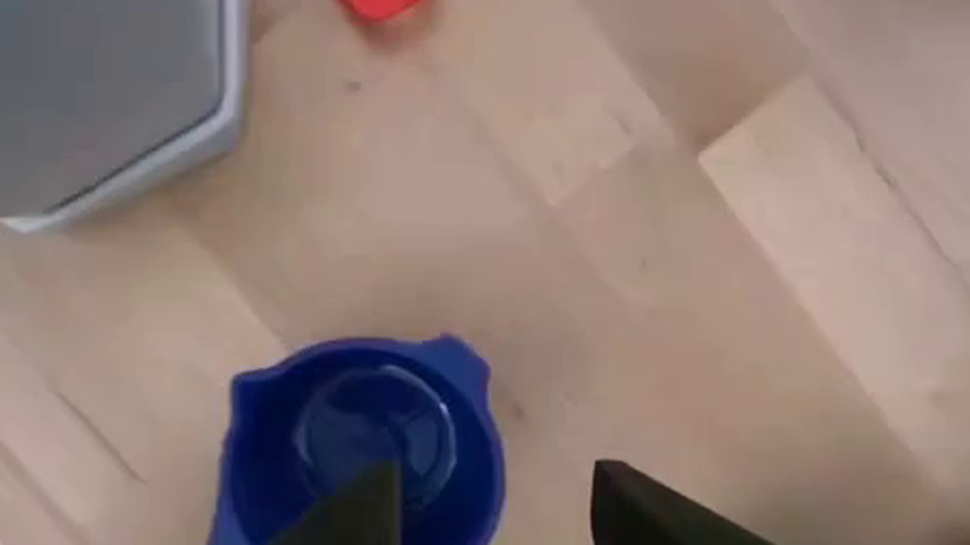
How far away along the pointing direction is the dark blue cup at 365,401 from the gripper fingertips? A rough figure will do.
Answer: Looks like 4 inches.
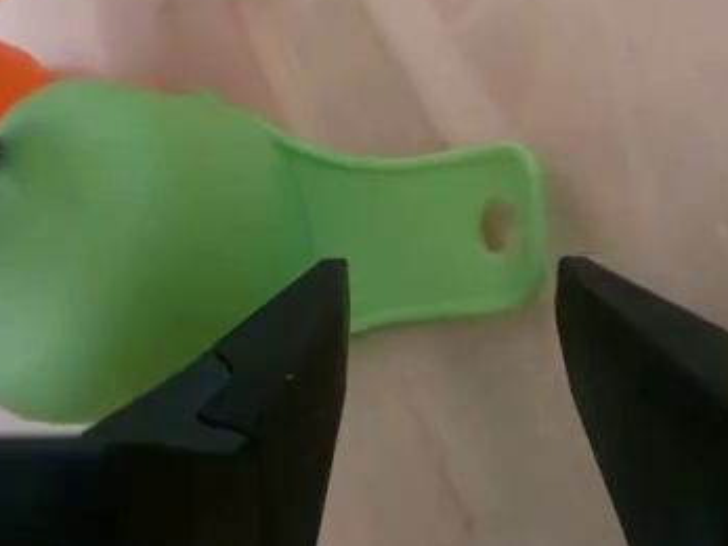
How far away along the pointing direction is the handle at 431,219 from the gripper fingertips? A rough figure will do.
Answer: Looks like 1 inch.
